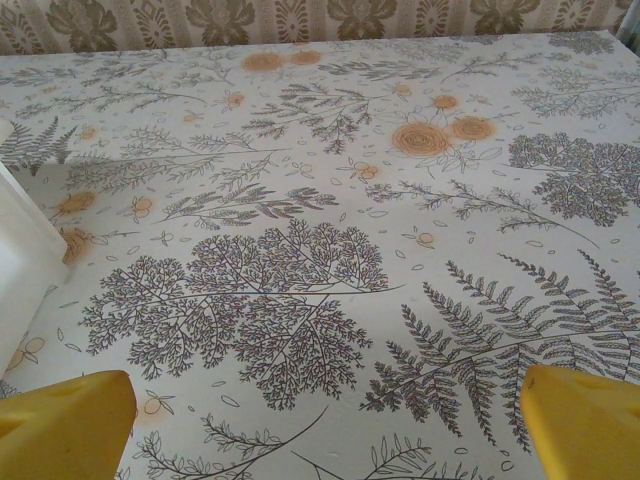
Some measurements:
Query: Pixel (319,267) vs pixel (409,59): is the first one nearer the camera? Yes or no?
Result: yes
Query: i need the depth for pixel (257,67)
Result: roughly 36.2cm
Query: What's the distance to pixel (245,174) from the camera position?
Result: roughly 26.2cm
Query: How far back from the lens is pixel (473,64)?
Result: roughly 35.0cm
